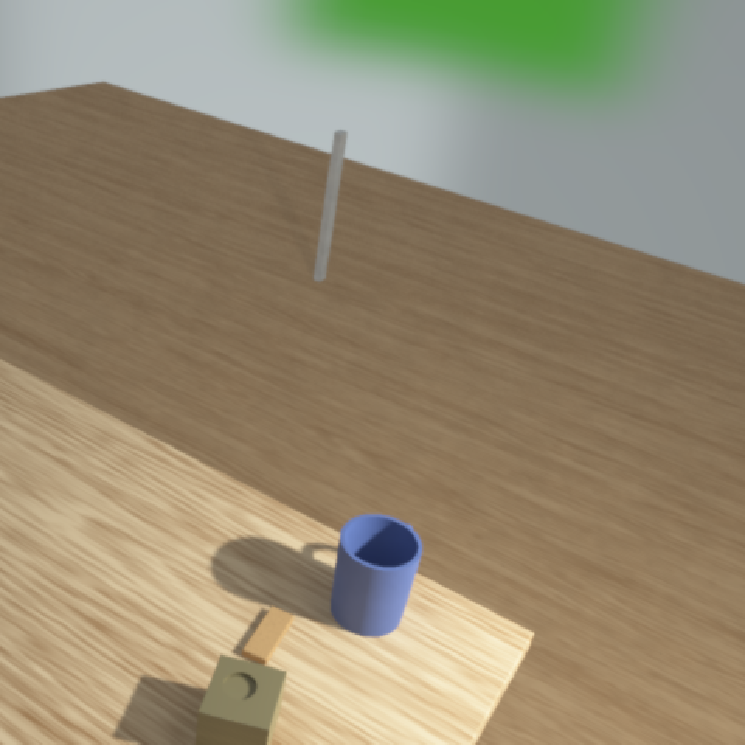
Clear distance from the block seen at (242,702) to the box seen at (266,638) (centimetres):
5
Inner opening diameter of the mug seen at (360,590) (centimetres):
8
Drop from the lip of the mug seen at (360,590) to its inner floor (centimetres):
10
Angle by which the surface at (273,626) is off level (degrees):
1
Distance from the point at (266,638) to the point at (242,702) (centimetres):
13
